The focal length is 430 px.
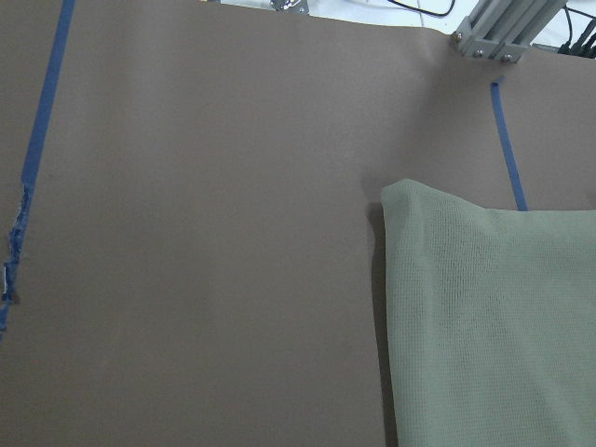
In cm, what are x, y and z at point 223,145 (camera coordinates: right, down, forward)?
(-6.0, -6.4, 34.5)

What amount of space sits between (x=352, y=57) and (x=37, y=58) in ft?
0.879

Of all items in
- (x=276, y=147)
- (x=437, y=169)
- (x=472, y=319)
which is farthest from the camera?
(x=437, y=169)

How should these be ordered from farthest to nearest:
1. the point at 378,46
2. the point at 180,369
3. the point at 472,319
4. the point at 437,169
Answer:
1. the point at 378,46
2. the point at 437,169
3. the point at 472,319
4. the point at 180,369

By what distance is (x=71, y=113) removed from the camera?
329 mm

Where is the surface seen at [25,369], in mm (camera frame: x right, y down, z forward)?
(-164, 86, 259)

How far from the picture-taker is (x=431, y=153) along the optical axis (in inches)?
15.28

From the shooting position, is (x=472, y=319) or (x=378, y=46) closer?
(x=472, y=319)

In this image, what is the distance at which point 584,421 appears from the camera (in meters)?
0.317

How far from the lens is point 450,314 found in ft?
1.068

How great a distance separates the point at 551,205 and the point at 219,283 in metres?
0.306

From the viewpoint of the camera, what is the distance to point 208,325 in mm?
291

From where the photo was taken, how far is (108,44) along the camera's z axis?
0.359 metres

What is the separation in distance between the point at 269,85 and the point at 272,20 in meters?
0.076

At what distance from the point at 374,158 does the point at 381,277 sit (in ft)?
0.344

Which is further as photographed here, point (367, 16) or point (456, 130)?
point (367, 16)

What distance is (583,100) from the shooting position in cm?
45.6

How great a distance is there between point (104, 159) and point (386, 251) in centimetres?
22.3

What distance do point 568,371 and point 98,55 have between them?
44.8 centimetres

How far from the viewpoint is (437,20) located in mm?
619

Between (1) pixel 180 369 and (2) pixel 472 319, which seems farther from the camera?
(2) pixel 472 319

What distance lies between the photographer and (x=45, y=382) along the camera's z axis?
259 mm

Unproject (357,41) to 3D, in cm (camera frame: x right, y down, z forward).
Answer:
(5.7, -17.9, 41.9)
